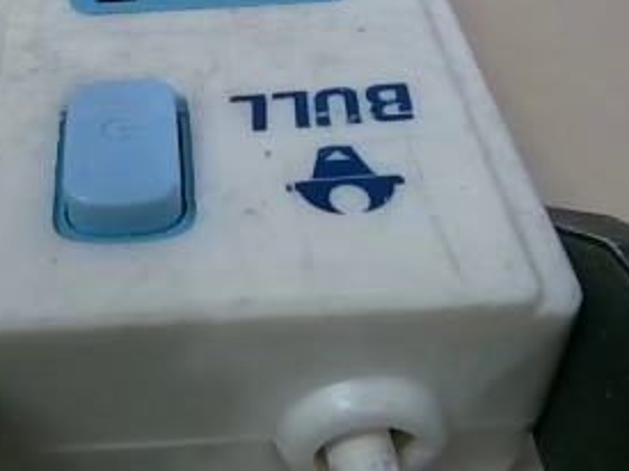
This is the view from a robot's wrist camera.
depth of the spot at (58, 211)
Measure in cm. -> ~7.7 cm
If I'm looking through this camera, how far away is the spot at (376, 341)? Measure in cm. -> ~7.7 cm
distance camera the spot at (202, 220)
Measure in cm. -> ~7.8 cm
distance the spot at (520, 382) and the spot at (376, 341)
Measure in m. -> ~0.015 m
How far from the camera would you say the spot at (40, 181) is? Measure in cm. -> ~7.9 cm
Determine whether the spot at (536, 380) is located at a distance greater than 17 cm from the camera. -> no
